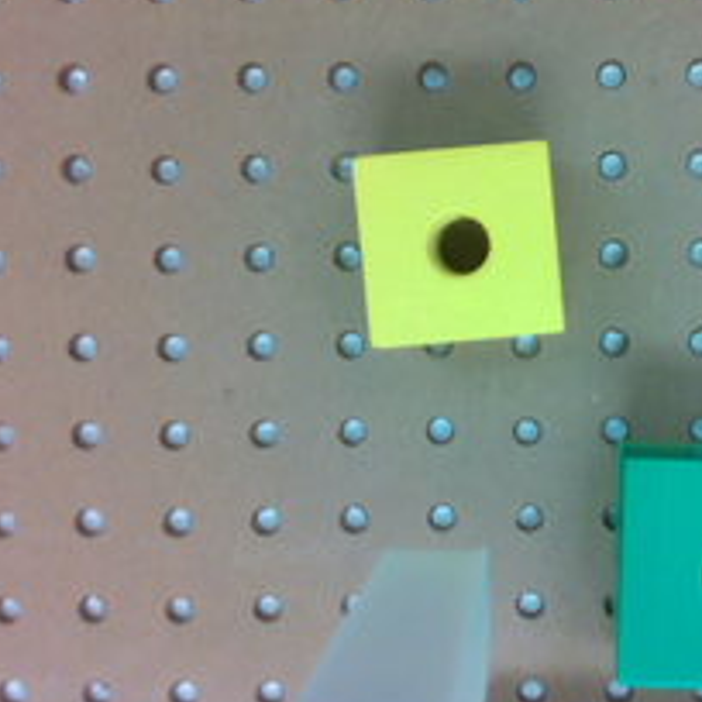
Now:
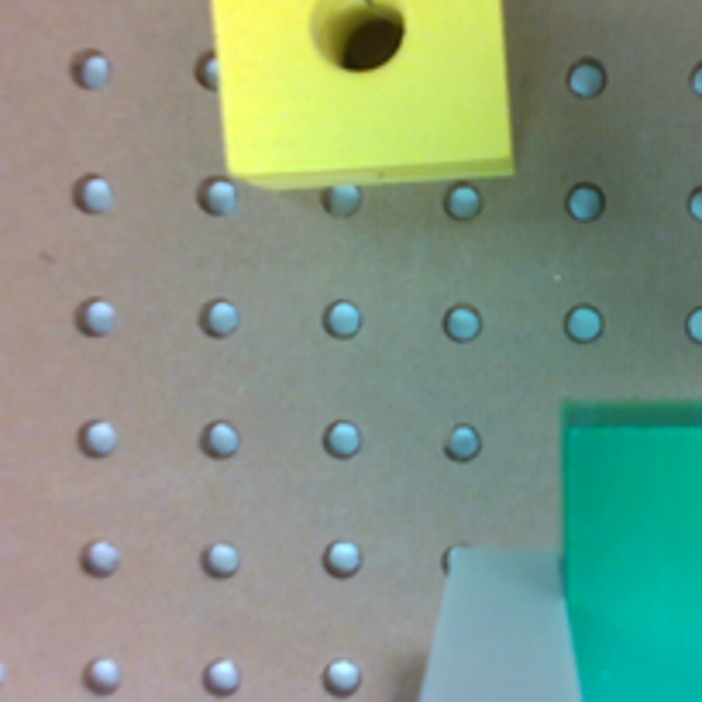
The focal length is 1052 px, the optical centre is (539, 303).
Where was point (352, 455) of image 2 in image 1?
[449, 529]
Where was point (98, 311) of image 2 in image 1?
[264, 428]
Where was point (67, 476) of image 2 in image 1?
[244, 549]
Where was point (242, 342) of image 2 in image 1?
[369, 449]
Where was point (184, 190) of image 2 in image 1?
[326, 342]
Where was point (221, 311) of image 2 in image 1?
[353, 426]
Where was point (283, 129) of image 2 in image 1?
[409, 315]
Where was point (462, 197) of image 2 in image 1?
[525, 340]
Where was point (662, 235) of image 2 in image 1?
[670, 365]
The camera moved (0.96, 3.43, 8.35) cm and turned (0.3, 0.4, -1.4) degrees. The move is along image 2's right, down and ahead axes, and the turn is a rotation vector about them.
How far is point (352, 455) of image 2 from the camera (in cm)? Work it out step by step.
In image 1: (449, 529)
Lens distortion: small
With the camera's turn undone = (449, 529) rotated by (-0.3, -0.4, 1.4) degrees = (436, 533)
Parallax in x = 436 - 352 = 84 px
Pixels from centre = 436 - 539 = -103 px
Depth = (focal length * move right - pixels from centre * move ahead) / parallax = (1052 * 0.96 - (-103) * 8.35) / 84 = (1009.92 - (-860.05)) / 84 = 1869.97 / 84 = 22.3 cm
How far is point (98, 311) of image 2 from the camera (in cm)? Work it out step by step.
In image 1: (264, 428)
Lens distortion: small
With the camera's turn undone = (264, 428) rotated by (-0.3, -0.4, 1.4) degrees = (253, 427)
Parallax in x = 253 - 98 = 155 px
Pixels from centre = 253 - 539 = -286 px
Depth = (focal length * move right - pixels from centre * move ahead) / parallax = (1052 * 0.96 - (-286) * 8.35) / 155 = (1009.92 - (-2388.1)) / 155 = 3398.02 / 155 = 21.9 cm
